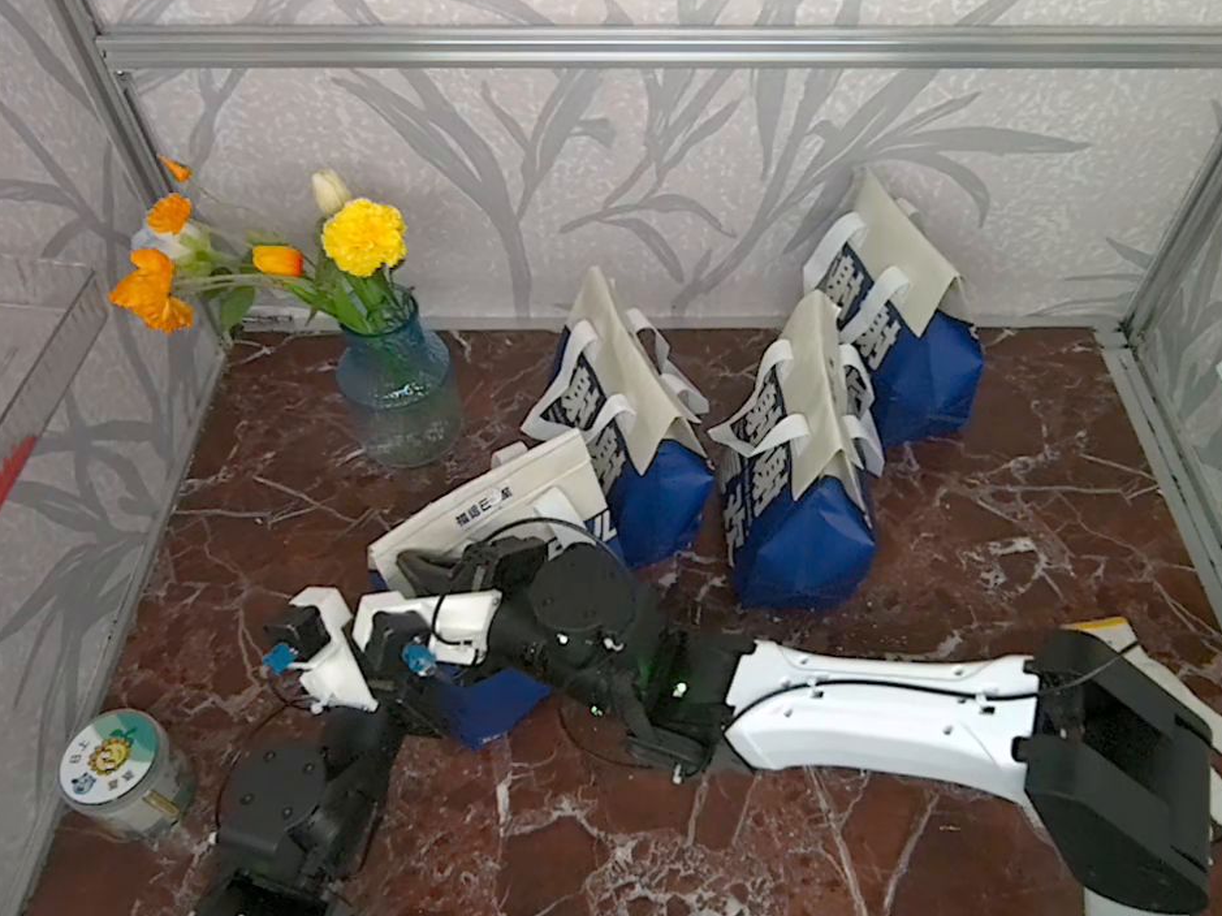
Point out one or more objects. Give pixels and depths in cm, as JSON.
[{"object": "artificial flower bouquet", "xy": [173, 259], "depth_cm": 92.3}, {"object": "blue glass vase", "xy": [398, 397], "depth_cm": 101.0}]
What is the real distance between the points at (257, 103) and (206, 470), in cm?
41.2
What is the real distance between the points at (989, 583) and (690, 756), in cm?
53.3
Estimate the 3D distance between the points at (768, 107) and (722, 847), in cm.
74.4
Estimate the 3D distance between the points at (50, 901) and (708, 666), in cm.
63.9
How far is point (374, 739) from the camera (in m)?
0.68
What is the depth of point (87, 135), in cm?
98.7
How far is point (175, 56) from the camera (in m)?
0.96
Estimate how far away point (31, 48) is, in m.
0.90
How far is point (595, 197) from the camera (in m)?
1.13
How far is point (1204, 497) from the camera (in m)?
1.12
